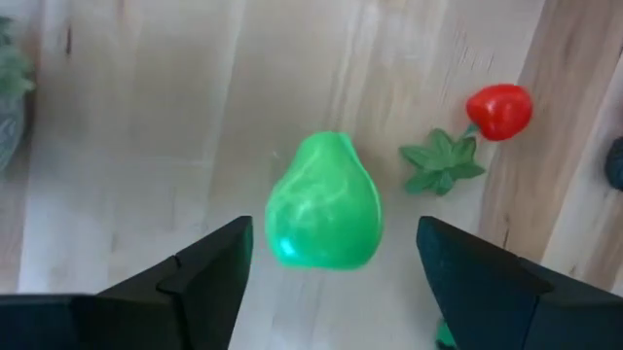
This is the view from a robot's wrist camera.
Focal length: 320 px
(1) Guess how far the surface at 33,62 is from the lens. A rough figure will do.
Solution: About 15 centimeters.
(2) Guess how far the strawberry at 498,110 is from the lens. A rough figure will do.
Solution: About 14 centimeters.
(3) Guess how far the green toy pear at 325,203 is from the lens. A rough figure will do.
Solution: About 12 centimeters.
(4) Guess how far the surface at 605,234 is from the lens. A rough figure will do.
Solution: About 17 centimeters.
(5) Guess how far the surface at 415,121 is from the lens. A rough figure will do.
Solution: About 16 centimeters.
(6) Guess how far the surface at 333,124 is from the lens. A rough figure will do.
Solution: About 16 centimeters.
